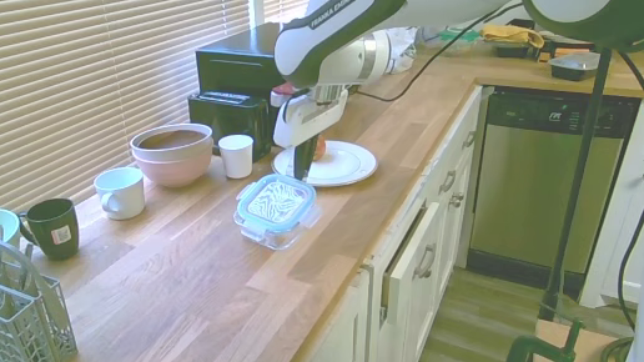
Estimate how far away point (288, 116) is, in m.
0.811
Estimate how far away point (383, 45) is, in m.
0.720
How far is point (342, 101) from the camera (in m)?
0.936
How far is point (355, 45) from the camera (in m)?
0.701
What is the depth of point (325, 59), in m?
0.663
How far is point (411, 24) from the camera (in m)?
0.568
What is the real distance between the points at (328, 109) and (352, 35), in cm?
31.0
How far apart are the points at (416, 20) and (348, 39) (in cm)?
8.4
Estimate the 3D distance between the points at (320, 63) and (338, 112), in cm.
28.5
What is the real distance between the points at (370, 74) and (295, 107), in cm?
13.8
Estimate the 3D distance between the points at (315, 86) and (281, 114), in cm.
11.1
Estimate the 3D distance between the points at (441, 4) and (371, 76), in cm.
21.1
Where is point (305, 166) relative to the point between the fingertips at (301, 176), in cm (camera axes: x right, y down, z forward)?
0.5, -1.9, -3.0
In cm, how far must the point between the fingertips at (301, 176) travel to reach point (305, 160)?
4.9
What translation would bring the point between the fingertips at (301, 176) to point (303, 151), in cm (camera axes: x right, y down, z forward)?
0.1, -4.7, -4.8
